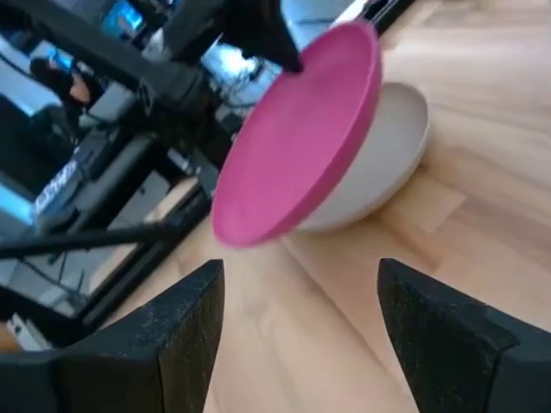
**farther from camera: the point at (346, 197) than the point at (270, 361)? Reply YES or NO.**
YES

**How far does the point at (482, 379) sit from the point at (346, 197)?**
roughly 31.7cm

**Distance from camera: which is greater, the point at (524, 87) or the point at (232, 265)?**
the point at (232, 265)

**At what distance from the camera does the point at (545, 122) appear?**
roughly 28.5cm

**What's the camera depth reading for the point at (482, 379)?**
roughly 6.3cm

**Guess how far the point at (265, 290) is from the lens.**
roughly 37.0cm

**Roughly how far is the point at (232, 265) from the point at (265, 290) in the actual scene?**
roughly 7.6cm

